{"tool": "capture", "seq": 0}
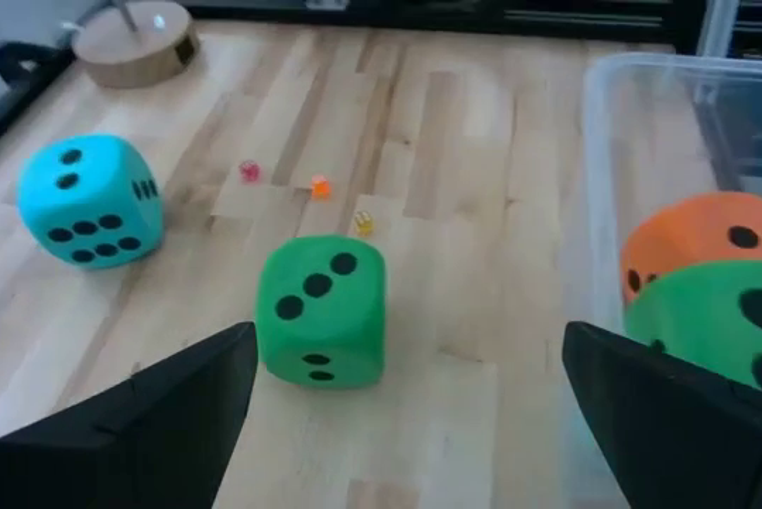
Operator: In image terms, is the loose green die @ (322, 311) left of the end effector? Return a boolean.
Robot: True
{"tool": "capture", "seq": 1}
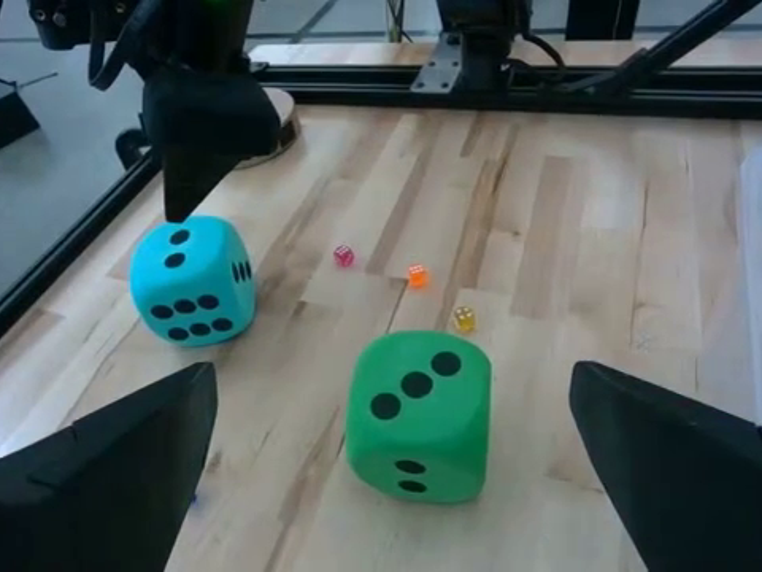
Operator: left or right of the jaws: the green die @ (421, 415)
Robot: Right.
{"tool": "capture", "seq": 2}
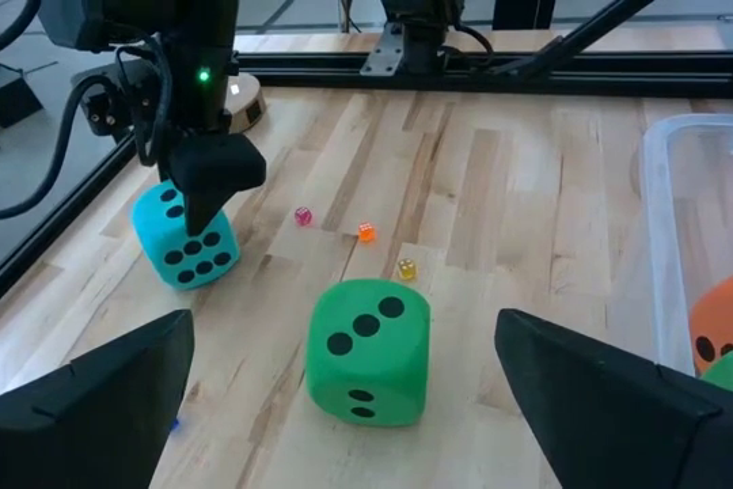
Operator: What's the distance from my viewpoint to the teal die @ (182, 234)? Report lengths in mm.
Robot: 386 mm.
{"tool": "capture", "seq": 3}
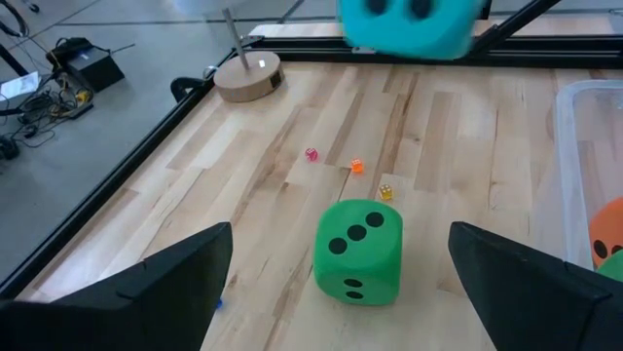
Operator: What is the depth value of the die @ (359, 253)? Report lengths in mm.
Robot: 273 mm.
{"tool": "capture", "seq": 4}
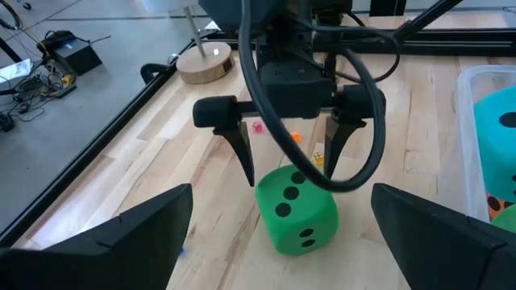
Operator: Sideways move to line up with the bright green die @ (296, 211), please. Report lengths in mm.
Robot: Right 27 mm.
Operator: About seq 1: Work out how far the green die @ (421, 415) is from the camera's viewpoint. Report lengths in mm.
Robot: 274 mm.
